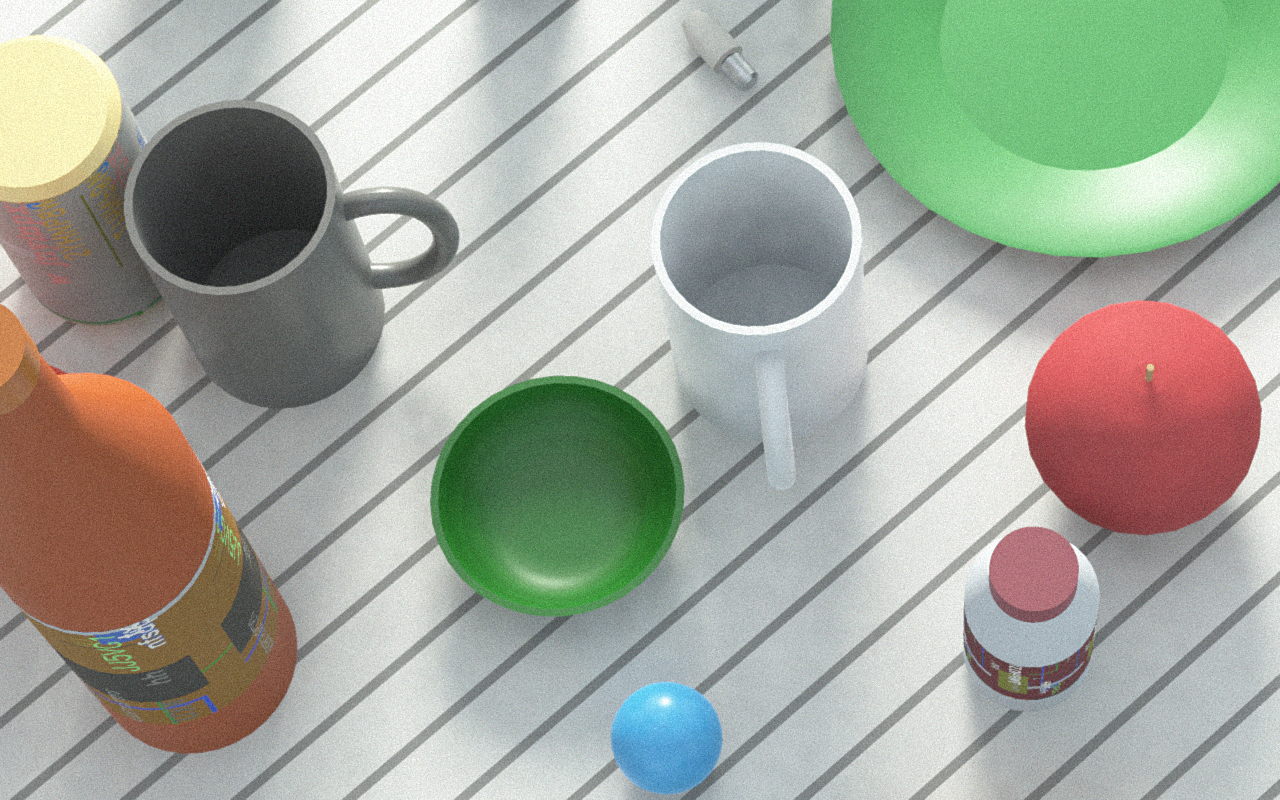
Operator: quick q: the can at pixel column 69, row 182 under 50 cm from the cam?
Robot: no
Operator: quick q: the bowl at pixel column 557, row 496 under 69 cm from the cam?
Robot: no
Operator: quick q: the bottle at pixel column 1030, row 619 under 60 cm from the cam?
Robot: no
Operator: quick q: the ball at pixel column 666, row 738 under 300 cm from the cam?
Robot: yes
